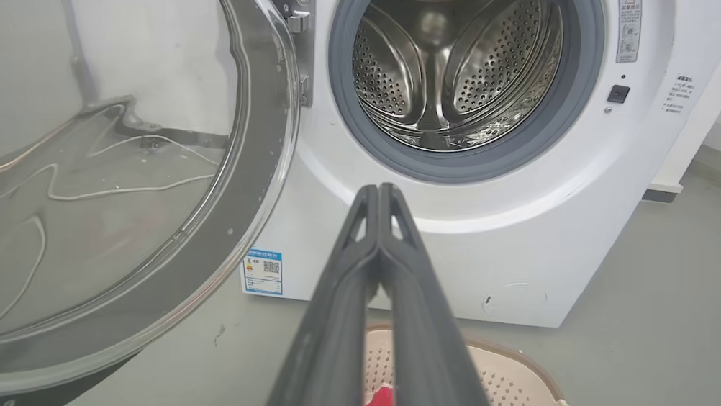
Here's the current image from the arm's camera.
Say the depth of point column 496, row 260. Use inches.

Around 23.2 in.

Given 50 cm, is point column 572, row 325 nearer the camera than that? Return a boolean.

False

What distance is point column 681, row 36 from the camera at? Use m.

0.358 m from the camera.

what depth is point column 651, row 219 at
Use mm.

Somewhere near 1050 mm.

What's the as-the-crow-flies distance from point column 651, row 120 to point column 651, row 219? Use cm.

The distance is about 84.7 cm.

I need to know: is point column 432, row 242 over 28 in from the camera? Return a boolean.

False

